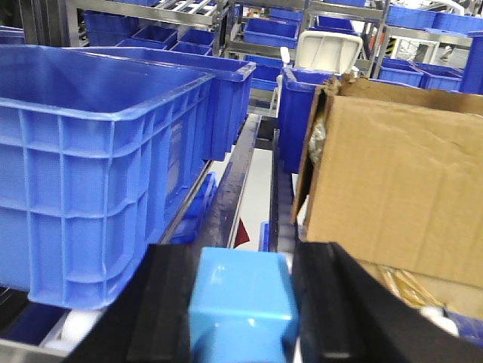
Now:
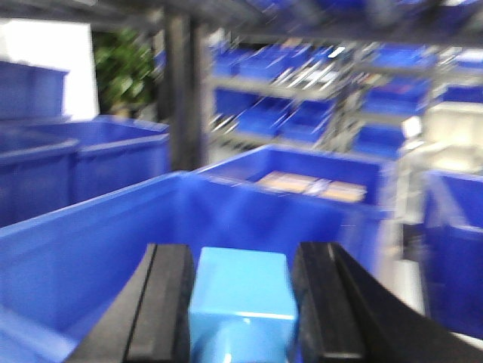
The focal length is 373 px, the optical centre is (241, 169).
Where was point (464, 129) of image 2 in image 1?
[328, 55]
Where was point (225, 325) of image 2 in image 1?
moved
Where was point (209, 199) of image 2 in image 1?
[75, 71]
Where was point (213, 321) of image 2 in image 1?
moved
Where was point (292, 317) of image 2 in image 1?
moved
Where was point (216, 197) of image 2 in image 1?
[82, 68]
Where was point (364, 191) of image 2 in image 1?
hidden
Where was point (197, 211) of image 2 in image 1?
[63, 84]
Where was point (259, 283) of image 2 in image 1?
moved
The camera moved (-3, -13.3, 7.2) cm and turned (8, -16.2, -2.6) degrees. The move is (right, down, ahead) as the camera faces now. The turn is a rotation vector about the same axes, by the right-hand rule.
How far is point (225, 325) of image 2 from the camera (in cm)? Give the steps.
Same point in image 1: it moved, so can't triangulate
Estimated depth ≈ 9.6 cm
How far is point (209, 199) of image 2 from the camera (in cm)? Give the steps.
Same point in image 1: (75, 71)
Lens distortion: small
Without the rotation = (75, 71) rotated by (-8, 16.2, 2.6) degrees = (196, 126)
Shift in y = 126 - 199 = -73 px
Pixels from centre = 126 - 169 = -43 px
Depth = (focal length · move down - pixels from centre · move ahead) / shift = (373 · (-13.3) - (-43) · 7.2) / (-73) = (-4960.9 - (-309.6)) / (-73) = -4651.3 / (-73) = 63.7 cm
